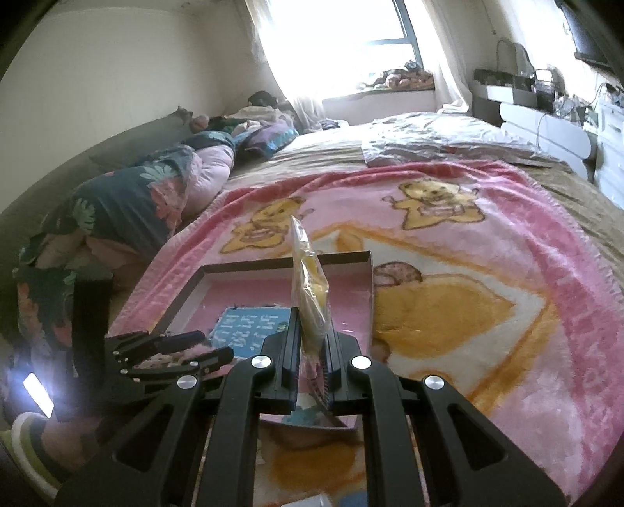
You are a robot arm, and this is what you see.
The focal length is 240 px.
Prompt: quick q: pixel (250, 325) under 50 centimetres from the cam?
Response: Yes.

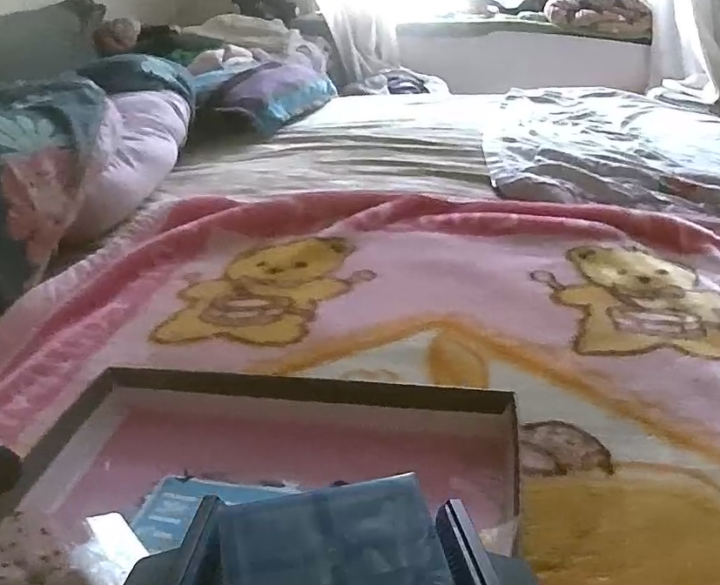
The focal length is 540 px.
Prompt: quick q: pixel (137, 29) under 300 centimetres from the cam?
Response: Yes.

